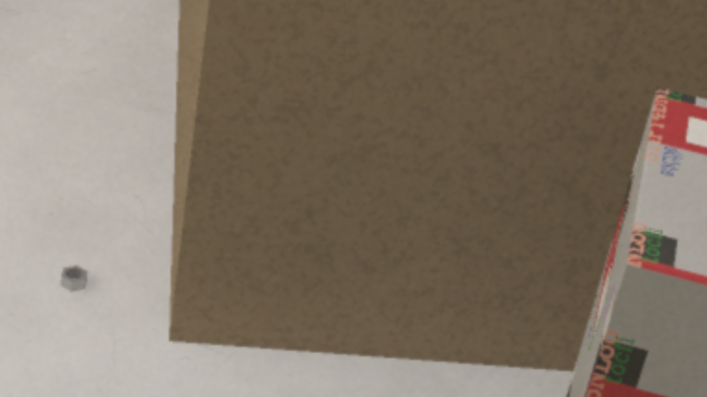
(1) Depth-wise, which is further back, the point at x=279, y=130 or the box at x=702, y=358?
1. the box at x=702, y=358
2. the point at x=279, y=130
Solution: 2. the point at x=279, y=130
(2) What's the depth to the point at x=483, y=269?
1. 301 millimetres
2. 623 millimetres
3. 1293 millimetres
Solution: 2. 623 millimetres
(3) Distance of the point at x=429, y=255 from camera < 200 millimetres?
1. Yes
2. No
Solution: 2. No
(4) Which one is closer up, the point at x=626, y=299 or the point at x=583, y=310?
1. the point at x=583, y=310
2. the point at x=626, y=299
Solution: 2. the point at x=626, y=299
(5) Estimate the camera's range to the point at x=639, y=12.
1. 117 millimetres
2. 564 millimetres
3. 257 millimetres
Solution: 2. 564 millimetres
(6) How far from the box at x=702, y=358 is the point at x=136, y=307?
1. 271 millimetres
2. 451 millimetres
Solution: 1. 271 millimetres
